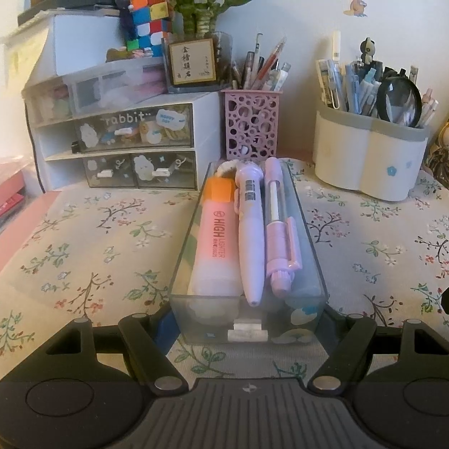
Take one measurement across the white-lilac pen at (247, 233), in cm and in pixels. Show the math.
Actual size ≈ 1.2 cm
Edge pixels: (238, 234), (263, 233)
Apparent size = √((263 - 238)² + (234 - 233)²) = 25 px
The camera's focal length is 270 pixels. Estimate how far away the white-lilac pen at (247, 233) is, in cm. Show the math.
Distance from the camera = focal length · actual size / apparent size = 270 · 1.2 / 25 = 13.0 cm
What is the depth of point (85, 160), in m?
0.265
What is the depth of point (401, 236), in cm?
22.1
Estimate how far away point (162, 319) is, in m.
0.103
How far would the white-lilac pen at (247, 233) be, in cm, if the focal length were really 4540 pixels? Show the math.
Distance from the camera = focal length · actual size / apparent size = 4540 · 1.2 / 25 = 217.9 cm
